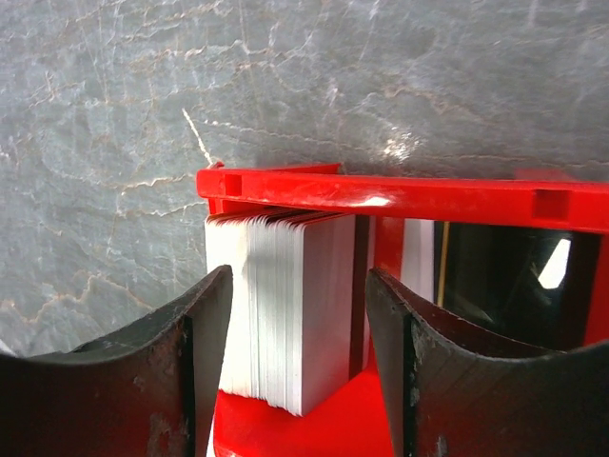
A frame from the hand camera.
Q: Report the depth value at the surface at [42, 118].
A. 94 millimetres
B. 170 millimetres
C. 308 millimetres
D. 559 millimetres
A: C.
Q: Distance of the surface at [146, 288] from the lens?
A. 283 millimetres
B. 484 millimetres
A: A.
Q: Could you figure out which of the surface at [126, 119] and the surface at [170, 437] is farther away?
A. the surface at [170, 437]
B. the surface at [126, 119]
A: B.
